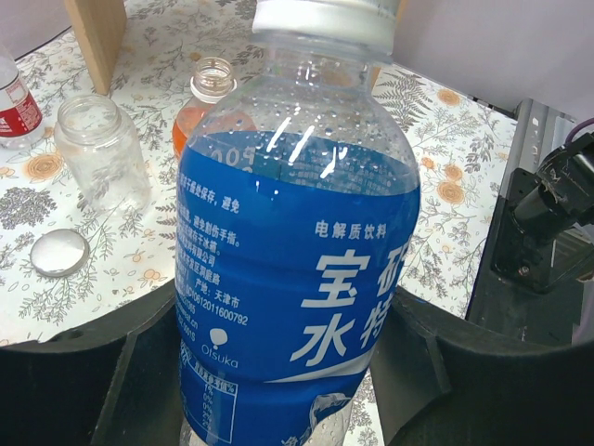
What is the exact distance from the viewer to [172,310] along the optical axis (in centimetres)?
9.7

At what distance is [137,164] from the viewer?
1.239ft

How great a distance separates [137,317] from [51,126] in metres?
0.494

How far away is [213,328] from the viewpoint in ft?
0.251

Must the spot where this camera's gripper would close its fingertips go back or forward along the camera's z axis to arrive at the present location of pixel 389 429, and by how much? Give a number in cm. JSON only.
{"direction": "back", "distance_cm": 4.6}

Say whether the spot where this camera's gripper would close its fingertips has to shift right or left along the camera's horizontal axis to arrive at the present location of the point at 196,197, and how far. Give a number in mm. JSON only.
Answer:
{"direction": "left", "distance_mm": 17}

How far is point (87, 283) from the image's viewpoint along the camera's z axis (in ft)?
1.218

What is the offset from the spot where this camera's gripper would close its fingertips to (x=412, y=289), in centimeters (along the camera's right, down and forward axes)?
(14.4, 5.5, 27.2)

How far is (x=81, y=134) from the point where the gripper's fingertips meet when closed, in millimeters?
270

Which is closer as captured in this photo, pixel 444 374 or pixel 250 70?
pixel 444 374

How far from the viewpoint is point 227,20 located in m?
0.653

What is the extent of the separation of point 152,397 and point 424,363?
0.062 m

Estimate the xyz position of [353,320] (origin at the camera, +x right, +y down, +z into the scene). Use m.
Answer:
(0.014, 0.020, 0.078)

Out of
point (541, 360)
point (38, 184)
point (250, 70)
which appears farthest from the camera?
point (250, 70)

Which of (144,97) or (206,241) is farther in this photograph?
(144,97)

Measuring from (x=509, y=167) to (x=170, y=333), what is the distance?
600mm

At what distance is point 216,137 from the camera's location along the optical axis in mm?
72

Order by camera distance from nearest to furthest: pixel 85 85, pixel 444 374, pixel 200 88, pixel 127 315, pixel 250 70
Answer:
pixel 444 374, pixel 127 315, pixel 200 88, pixel 85 85, pixel 250 70

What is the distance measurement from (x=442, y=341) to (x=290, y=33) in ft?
0.224

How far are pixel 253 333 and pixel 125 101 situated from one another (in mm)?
532

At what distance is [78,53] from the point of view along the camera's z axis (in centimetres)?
55.2

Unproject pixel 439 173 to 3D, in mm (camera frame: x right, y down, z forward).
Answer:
(218, -77, 527)

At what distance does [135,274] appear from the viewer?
1.259ft

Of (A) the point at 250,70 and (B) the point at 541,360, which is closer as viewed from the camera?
(B) the point at 541,360

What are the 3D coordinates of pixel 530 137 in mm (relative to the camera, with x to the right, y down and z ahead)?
(403, -150, 603)

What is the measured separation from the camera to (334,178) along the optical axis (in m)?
0.067

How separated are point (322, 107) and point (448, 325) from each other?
5.7 cm
